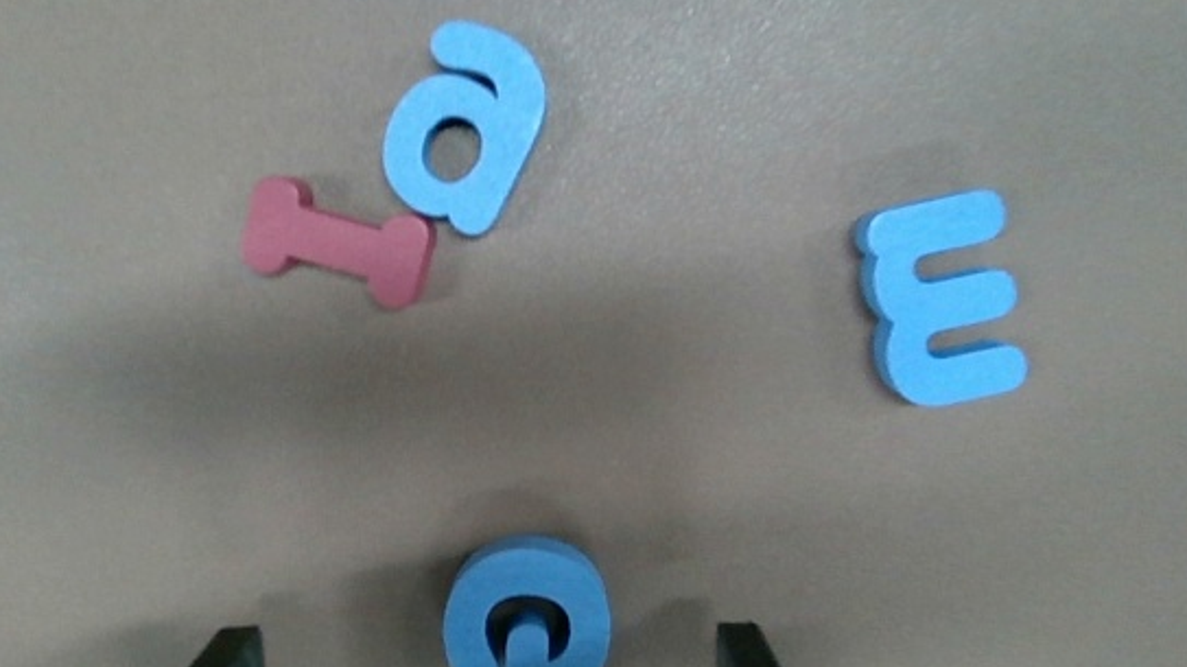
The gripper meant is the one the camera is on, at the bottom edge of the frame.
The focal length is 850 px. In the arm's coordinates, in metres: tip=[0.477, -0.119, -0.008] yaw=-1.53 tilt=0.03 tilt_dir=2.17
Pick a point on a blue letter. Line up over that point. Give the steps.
Blue letter: at (914, 307)
Where the gripper would land: (491, 646)
Gap right in the image ≈ 0.076 m
Gap up in the image ≈ 0.066 m
Image right, in the arm's axes = (cos(yaw), sin(yaw)) = (cos(-1.53), sin(-1.53)) = (0.041, -0.999)
Image up, in the arm's axes = (-sin(yaw), cos(yaw)) = (0.999, 0.041)
Move = gap right * image right + gap up * image up = 0.076 * (0.041, -0.999) + 0.066 * (0.999, 0.041) = (0.069, -0.073) m
New position = tip + move = (0.477, -0.119) + (0.069, -0.073) = (0.546, -0.192) m
Length of the move = sqrt(0.069^2 + (-0.073)^2) = 0.100 m
Lined up to begin with (within 0.02 m)? 0.100 >= 0.02, so no
